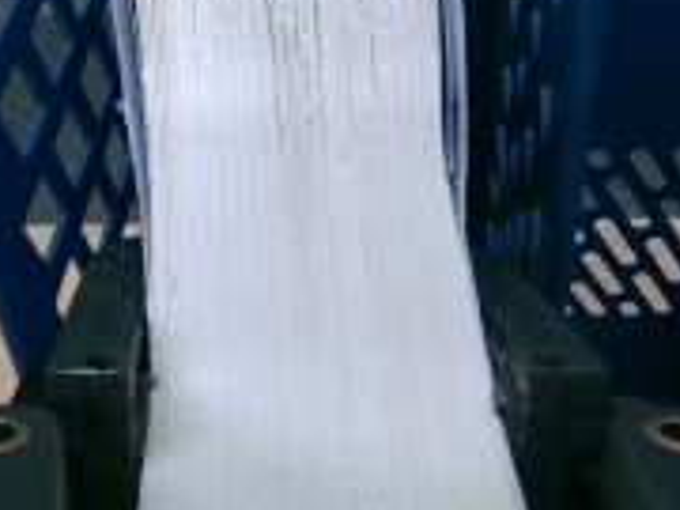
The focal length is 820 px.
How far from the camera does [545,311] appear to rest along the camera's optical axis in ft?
0.297

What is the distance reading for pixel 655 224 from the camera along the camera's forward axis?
0.256m

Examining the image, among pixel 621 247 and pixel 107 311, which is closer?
pixel 107 311

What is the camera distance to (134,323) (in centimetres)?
8.4

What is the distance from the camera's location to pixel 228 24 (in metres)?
0.109

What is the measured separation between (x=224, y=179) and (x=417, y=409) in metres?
0.035

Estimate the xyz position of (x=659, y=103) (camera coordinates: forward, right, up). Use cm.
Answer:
(21.7, 7.8, 3.8)

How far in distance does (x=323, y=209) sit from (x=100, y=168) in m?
0.082

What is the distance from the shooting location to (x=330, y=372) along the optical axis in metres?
0.084

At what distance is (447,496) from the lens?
0.077m

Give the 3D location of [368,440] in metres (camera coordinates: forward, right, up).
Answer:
(0.080, 0.002, -0.018)

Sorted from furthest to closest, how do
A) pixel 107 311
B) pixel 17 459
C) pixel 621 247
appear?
1. pixel 621 247
2. pixel 107 311
3. pixel 17 459

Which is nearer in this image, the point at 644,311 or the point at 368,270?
the point at 368,270

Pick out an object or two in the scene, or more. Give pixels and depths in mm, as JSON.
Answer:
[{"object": "thick white-paged book", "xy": [300, 171], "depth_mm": 98}]

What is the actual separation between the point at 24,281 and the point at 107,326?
1.77 inches

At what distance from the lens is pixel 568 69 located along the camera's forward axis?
0.327ft

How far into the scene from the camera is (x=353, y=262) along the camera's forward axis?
0.092m
